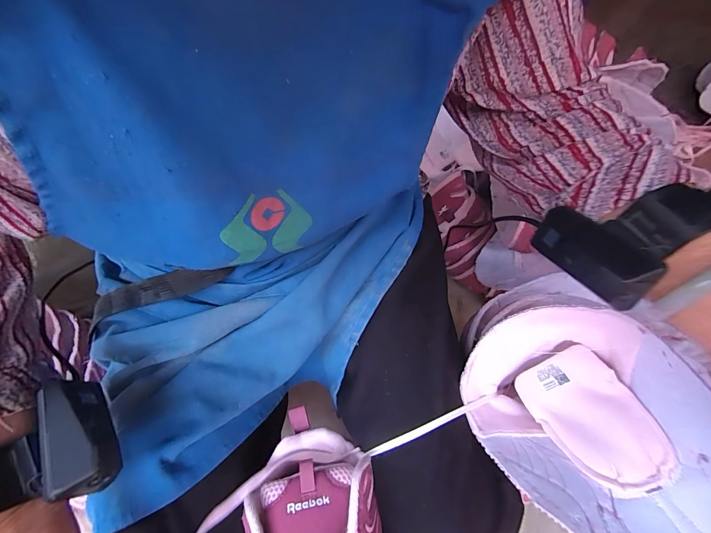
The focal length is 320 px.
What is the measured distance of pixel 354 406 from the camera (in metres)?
0.30

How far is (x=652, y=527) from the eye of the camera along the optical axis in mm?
204

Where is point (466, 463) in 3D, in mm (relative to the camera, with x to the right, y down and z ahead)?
(90, 160, 261)

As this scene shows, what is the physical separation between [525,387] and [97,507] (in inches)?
14.46

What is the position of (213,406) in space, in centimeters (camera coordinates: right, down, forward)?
(-12.1, 11.8, 27.3)

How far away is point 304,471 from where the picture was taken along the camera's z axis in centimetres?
24.7

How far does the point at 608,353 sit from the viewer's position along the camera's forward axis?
11.23 inches

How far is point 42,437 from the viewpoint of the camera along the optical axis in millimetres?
191

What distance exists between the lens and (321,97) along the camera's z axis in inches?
7.08

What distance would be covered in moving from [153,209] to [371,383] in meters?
0.22

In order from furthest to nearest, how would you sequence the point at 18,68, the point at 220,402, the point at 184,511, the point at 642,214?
1. the point at 220,402
2. the point at 184,511
3. the point at 642,214
4. the point at 18,68

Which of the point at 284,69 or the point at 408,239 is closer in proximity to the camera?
the point at 284,69

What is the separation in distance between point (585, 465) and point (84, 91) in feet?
1.26

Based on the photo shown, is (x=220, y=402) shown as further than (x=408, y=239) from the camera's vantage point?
No

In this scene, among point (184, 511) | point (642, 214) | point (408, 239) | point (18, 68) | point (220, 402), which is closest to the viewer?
point (18, 68)

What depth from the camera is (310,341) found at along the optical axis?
1.019 feet

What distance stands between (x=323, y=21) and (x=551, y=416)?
1.105 feet

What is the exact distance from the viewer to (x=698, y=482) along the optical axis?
20.3 cm

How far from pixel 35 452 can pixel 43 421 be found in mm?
16

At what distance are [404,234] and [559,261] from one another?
0.15 m

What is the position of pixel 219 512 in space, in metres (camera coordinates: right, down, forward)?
(-0.101, 0.182, 0.238)

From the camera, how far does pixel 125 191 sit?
0.623 feet

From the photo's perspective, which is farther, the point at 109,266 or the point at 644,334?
the point at 109,266
